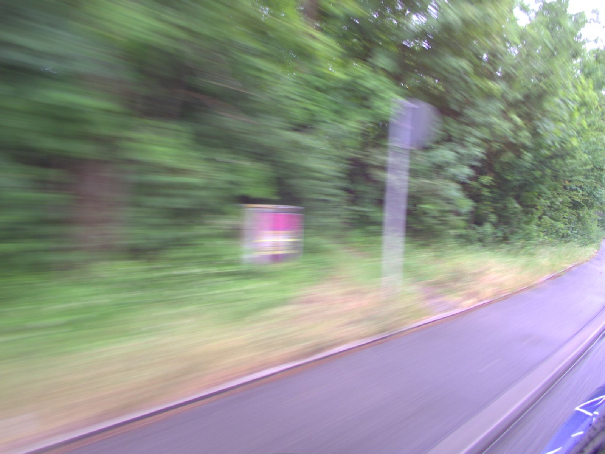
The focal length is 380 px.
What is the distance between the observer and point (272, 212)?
5.60 metres

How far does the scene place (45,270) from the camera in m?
3.79

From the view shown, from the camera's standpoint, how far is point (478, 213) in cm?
1203

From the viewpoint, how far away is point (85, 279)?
369 cm

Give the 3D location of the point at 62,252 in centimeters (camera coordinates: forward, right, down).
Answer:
(368, -242, 25)

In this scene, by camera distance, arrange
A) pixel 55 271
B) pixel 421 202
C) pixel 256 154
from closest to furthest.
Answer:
1. pixel 55 271
2. pixel 256 154
3. pixel 421 202

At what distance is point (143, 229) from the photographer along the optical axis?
13.3ft

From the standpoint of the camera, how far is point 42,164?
4.00 m

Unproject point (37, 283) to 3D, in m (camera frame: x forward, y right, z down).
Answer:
(3.53, -2.57, 0.52)

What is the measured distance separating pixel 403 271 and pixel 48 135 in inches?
199

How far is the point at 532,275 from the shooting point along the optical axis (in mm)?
8005

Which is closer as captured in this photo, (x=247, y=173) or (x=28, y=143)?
(x=28, y=143)

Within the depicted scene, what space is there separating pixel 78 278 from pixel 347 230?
6095 millimetres

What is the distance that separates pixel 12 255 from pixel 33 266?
0.31 metres

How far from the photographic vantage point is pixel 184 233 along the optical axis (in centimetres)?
464

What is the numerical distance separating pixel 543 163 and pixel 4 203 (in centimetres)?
1374

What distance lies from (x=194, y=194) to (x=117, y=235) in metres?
1.01

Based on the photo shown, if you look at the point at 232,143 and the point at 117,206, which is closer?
the point at 117,206

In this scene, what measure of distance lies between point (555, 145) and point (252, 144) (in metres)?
10.5

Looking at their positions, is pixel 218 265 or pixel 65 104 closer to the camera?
pixel 65 104

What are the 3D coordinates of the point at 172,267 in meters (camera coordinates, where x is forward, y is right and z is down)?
(3.98, -1.39, 0.42)

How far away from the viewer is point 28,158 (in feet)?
13.0

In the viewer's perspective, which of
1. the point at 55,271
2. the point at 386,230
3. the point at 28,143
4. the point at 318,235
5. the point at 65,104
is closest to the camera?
the point at 65,104
